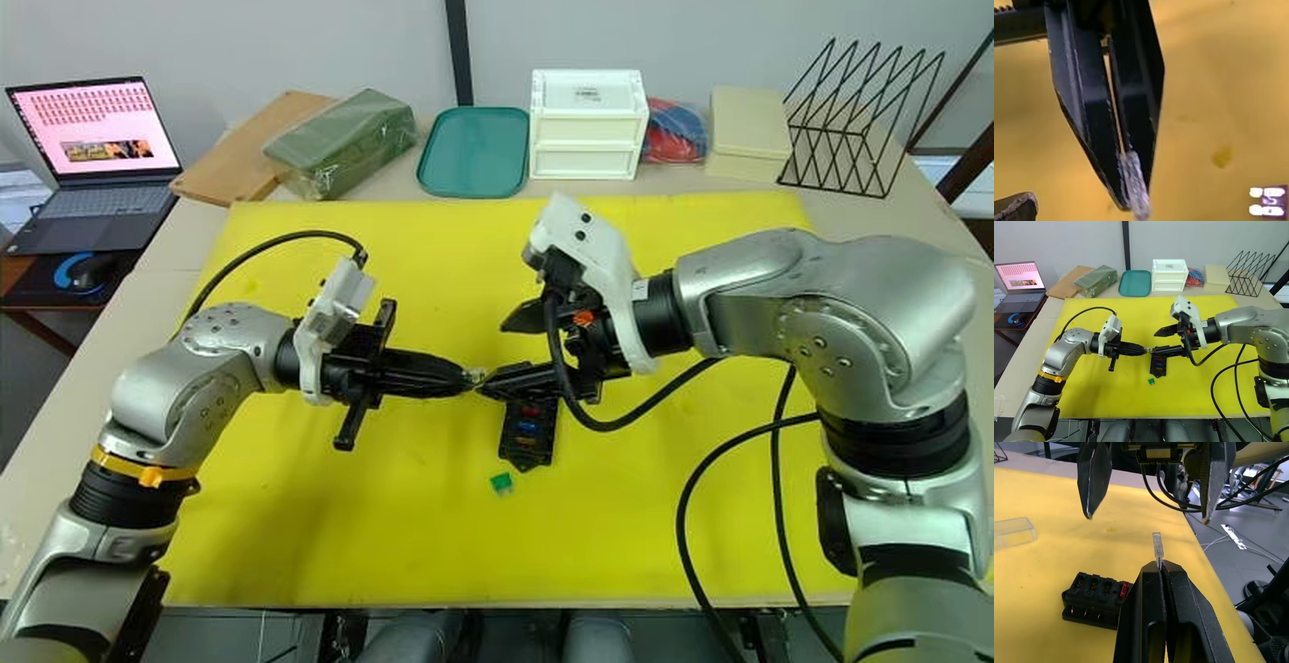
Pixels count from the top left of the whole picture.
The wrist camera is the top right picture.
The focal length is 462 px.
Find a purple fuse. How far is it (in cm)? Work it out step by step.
Pixel: (1268, 201)
Edge pixels: (1253, 202), (1287, 202)
Size in the image = 1287 - 1253 = 34 px
True size ≈ 1.6 cm
Distance from the camera = focal length × true size / size in the image = 462 × 1.6 / 34 = 21.7 cm
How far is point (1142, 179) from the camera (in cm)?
11.9
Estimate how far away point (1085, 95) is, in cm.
12.7
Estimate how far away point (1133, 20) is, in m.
0.14
